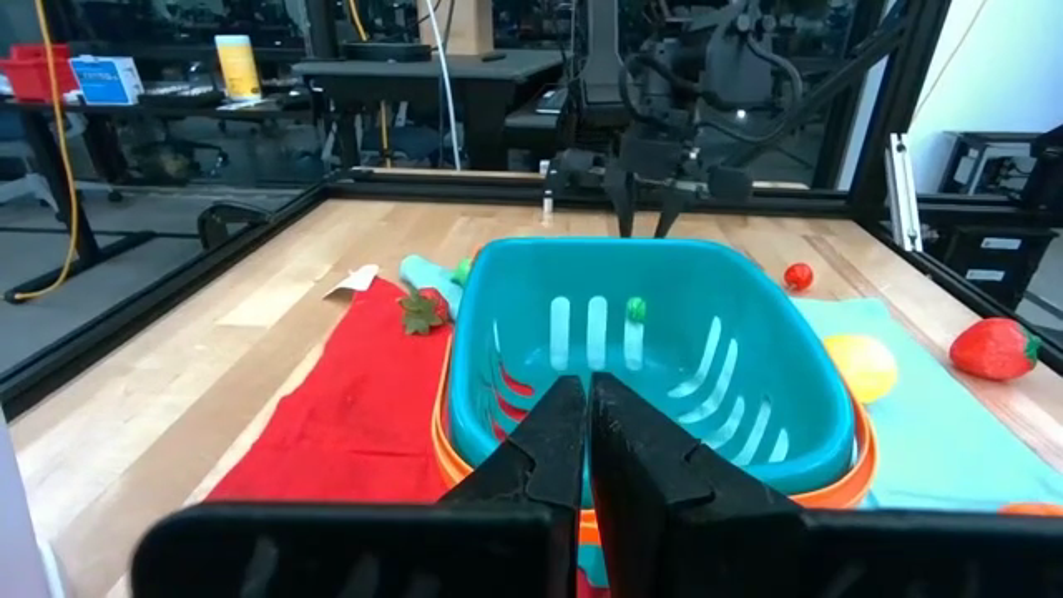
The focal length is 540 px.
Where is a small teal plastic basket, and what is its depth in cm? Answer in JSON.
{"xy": [721, 357], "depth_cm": 33.0}
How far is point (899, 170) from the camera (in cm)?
63.6
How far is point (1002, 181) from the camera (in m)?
2.975
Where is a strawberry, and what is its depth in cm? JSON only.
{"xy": [994, 348], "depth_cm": 37.1}
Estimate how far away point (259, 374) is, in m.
0.367
